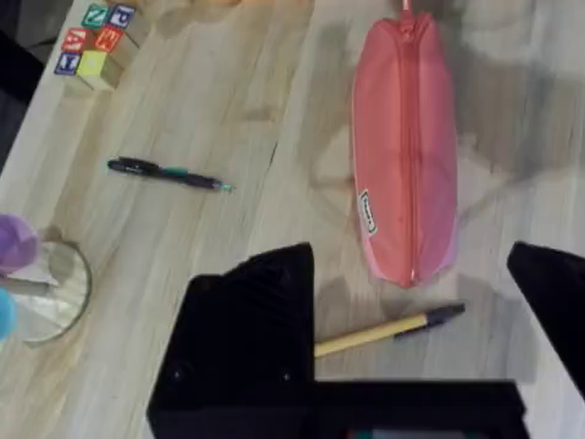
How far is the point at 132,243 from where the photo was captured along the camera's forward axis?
1.524 feet

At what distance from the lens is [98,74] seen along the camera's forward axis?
19.56 inches

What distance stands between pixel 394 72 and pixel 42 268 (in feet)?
1.30

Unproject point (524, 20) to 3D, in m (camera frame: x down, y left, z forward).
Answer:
(-0.198, -0.231, 0.433)

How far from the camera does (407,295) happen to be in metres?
0.39

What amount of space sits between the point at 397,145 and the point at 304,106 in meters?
0.16

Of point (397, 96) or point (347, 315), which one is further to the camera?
point (347, 315)

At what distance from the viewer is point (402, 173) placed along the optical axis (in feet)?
1.07

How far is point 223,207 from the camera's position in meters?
0.45

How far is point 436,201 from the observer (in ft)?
1.06

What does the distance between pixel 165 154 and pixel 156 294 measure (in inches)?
5.91

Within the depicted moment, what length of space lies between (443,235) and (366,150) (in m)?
0.09

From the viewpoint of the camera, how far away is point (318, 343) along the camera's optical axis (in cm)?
39.2

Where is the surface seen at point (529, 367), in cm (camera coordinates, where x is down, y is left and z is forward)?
(12.0, -19.2, 35.1)

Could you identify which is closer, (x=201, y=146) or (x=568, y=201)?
(x=568, y=201)

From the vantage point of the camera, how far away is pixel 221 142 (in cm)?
47.3

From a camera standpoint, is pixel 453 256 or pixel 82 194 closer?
pixel 453 256

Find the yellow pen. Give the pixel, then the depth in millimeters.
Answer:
[388, 329], 377 millimeters
